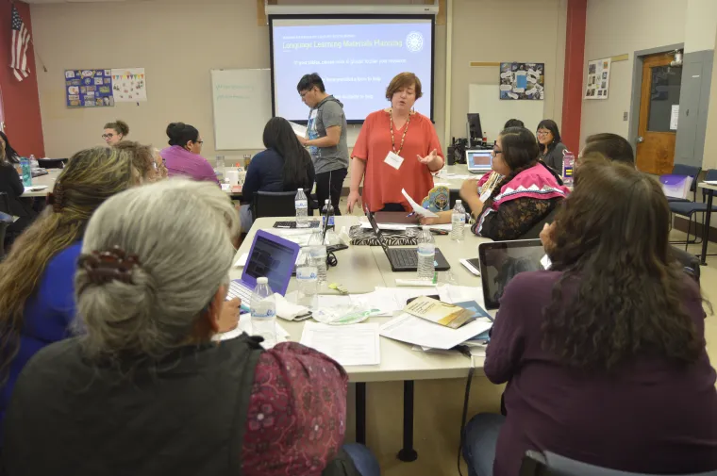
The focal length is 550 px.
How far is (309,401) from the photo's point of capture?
92 centimetres

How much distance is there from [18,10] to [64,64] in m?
0.78

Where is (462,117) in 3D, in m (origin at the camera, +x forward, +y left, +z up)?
(7.83, -1.49, 1.73)

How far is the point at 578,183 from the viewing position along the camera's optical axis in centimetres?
124

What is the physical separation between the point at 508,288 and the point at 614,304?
0.78 ft

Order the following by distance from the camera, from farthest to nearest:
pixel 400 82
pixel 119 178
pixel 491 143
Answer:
pixel 491 143 > pixel 400 82 > pixel 119 178

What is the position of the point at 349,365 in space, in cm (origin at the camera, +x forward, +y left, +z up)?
(154, 3, -36)

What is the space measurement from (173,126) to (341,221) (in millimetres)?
1759

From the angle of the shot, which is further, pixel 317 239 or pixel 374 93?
pixel 374 93

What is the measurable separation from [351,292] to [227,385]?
1293 mm

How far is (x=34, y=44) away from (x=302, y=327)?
24.4ft

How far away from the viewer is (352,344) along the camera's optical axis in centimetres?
166

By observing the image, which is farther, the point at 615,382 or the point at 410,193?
the point at 410,193

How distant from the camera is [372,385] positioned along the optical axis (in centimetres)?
271

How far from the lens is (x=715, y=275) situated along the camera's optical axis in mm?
4520

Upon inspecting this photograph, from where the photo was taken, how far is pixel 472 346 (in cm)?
163

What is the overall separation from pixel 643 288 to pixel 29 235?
148 centimetres

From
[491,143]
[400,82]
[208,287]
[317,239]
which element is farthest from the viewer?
[491,143]

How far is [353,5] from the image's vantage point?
722 cm

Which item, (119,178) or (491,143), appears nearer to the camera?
(119,178)

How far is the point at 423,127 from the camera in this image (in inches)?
135

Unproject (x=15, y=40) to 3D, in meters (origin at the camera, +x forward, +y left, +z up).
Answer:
(6.82, 4.28, 2.47)

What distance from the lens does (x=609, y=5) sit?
707cm
